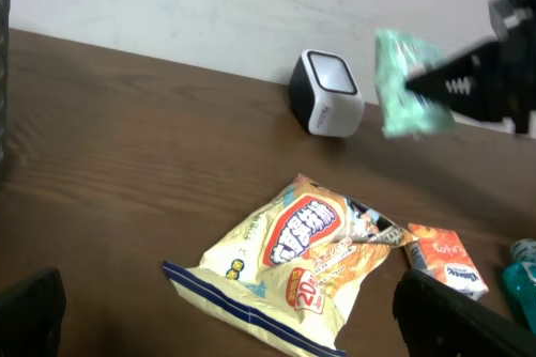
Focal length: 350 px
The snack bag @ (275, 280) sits 17.0 cm from the gripper's fingertips.
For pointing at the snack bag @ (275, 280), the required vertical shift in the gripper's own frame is down.
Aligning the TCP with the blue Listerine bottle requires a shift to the right.
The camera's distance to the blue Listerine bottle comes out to 31.9 cm.
